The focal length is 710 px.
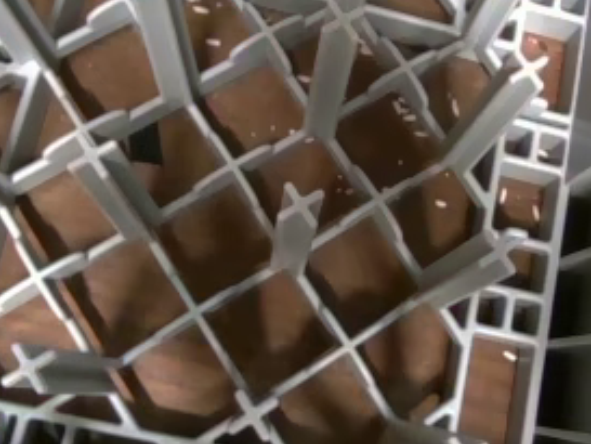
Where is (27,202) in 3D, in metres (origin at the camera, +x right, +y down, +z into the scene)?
(-0.097, -0.007, 0.267)

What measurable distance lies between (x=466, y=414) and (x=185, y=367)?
10.5 centimetres

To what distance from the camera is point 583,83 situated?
10.76 inches

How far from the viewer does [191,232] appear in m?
0.27

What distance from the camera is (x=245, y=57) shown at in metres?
0.27

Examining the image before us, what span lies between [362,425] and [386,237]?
0.07 m

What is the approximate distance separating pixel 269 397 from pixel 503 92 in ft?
0.42

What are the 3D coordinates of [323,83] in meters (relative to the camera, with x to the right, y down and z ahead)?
(0.010, -0.048, 0.248)

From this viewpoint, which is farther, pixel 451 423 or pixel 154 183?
pixel 154 183

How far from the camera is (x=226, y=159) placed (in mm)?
264

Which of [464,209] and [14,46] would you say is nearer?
[14,46]

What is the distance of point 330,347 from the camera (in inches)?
10.15

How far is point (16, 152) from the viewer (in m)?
0.26

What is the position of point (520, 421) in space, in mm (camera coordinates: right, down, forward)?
(83, 73, 249)

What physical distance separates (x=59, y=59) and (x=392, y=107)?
12.8 cm

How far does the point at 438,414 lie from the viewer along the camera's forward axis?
0.811ft

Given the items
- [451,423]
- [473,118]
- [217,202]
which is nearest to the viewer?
[473,118]

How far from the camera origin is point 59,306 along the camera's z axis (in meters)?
0.25

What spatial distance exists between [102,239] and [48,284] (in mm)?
25

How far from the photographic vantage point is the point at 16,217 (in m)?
0.26

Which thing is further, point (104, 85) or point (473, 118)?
point (104, 85)

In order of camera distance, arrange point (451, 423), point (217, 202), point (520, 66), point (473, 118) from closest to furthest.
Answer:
point (520, 66) < point (473, 118) < point (451, 423) < point (217, 202)

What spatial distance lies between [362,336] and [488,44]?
0.415 feet
